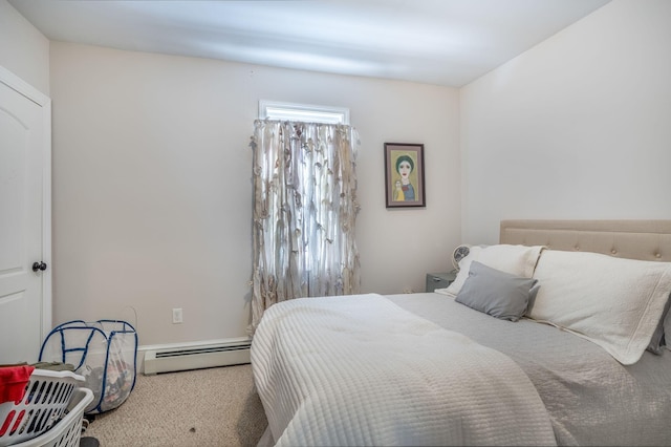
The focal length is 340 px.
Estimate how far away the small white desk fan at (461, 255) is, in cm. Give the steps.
Edges: (470, 245), (455, 269)
True size ≈ 26.5 cm
Apparent size = √((470 − 455)² + (269 − 245)²) = 28 px
Depth = focal length × true size ÷ apparent size = 340 × 26.5 ÷ 28 = 321.8 cm
